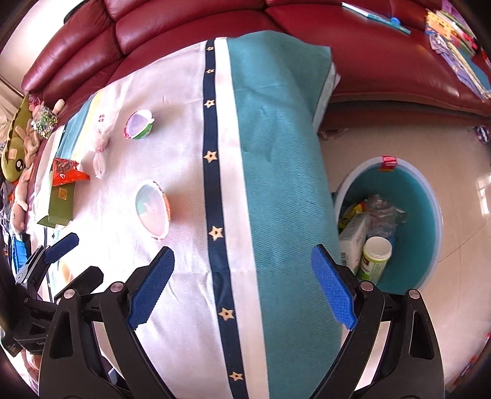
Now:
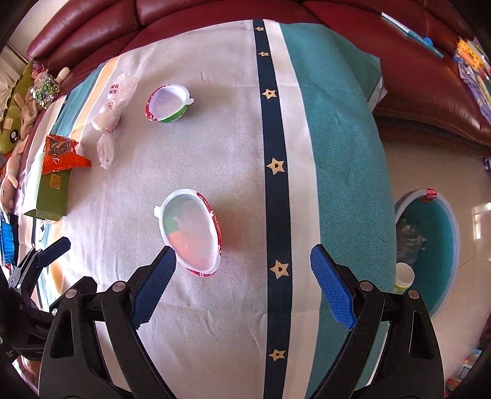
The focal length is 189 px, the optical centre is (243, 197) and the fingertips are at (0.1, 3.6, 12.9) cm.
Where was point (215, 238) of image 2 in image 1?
[165, 212]
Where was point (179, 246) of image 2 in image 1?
[147, 223]
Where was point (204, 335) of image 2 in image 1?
[168, 296]
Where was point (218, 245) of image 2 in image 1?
[168, 217]
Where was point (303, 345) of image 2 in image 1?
[247, 303]
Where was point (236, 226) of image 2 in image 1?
[183, 204]
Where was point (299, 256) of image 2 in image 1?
[230, 221]
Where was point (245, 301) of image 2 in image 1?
[193, 262]
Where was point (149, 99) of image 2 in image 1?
[127, 123]
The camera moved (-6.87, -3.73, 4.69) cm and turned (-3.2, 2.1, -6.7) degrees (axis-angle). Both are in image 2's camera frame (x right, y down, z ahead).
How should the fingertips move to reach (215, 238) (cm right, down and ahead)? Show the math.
Match in image 1: (165, 212)
Lens distortion: too large to triangulate
Depth by eye ~ 13.7 cm
Right of the camera = (x - centre x) * depth / focal length = (215 - 243) * 13.7 / 189 = -2.0 cm
Down from the camera = (y - centre y) * depth / focal length = (238 - 197) * 13.7 / 189 = 3.0 cm
Offset = (right, down, depth) - fingertips = (-2.0, 3.0, 13.7) - (0.1, 3.6, 12.9) = (-2.1, -0.6, 0.8) cm
Would closing now pinch that exact spot? maybe
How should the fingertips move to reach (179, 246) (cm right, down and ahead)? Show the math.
Match in image 1: (147, 223)
Lens distortion: large, but it mostly cancels out here
With the camera's turn undone = (147, 223) rotated by (3.2, -2.1, 6.7) degrees = (137, 201)
Shift in y = 201 - 246 = -45 px
Pixels from centre = 201 - 197 = 4 px
Depth = (focal length * move down - pixels from centre * move ahead) / shift = (189 * (-3.73) - 4 * 4.69) / (-45) = (-704.97 - 18.76) / (-45) = -723.73 / (-45) = 16.1 cm
Right of the camera ~ -5.8 cm
Down from the camera ~ 4.4 cm
Offset = (right, down, depth) - fingertips = (-5.8, 4.4, 16.1) - (0.1, 3.6, 12.9) = (-5.9, 0.8, 3.2) cm
Would closing now pinch that exact spot? no
